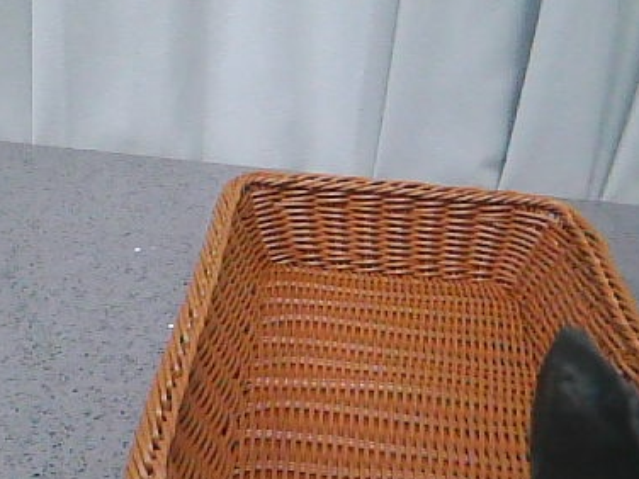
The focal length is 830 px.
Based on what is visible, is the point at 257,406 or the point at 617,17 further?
the point at 617,17

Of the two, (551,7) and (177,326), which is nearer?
(177,326)

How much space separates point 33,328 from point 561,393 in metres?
0.453

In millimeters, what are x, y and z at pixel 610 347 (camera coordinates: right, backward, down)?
(154, -450, 57)

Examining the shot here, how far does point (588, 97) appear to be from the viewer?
2.365 ft

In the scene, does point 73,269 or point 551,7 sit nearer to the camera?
point 73,269

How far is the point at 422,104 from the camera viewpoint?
725 mm

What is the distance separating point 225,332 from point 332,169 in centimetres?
34.0

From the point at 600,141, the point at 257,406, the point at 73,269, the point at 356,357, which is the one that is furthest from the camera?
the point at 600,141

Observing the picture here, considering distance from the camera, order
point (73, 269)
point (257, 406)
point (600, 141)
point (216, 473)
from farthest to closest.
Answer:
point (600, 141)
point (73, 269)
point (257, 406)
point (216, 473)

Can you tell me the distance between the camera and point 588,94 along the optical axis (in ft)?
2.358

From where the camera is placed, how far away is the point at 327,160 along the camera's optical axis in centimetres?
76.1

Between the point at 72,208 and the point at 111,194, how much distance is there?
0.040 metres

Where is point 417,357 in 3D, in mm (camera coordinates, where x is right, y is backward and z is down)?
(58, -496, 70)

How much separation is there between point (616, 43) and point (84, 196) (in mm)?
455

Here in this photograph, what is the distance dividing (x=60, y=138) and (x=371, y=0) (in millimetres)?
306

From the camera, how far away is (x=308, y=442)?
1.374ft

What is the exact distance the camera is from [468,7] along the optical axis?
686mm

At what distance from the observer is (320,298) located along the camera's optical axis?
0.549m

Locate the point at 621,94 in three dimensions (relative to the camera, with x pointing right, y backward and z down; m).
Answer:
(0.256, -0.724, -0.124)

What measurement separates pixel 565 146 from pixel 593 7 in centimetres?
12.1

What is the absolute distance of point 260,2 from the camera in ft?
2.284

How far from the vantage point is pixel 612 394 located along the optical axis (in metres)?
0.091
